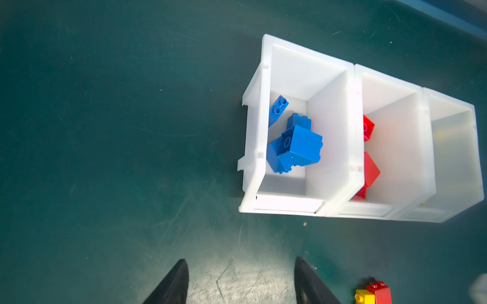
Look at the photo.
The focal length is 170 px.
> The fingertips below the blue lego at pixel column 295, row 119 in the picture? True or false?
True.
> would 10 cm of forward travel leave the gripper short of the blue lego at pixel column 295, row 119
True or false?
True.
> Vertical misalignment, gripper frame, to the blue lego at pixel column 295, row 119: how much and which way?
2.6 cm up relative to the gripper axis.
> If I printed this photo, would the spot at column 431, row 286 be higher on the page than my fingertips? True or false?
False.
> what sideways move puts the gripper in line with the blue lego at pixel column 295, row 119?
I'd say 8.2 cm to the right.
